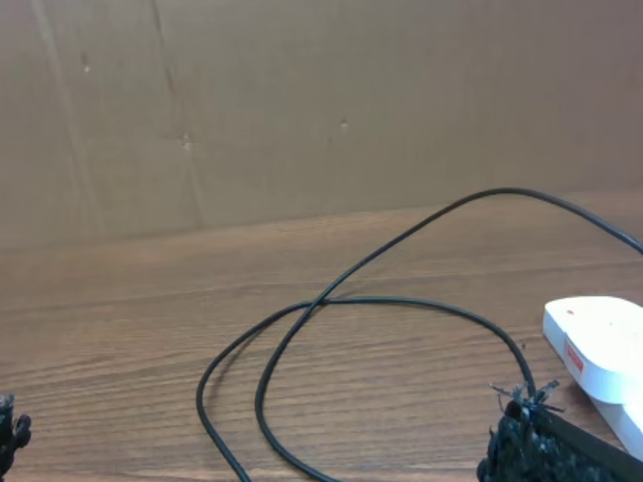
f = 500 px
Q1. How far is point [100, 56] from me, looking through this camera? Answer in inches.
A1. 22 in

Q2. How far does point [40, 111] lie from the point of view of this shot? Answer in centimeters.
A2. 58 cm

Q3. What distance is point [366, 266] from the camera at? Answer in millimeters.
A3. 514 mm

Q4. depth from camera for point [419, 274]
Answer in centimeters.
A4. 49 cm

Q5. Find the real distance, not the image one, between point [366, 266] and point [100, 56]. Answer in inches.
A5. 15 in

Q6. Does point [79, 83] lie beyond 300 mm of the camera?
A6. Yes

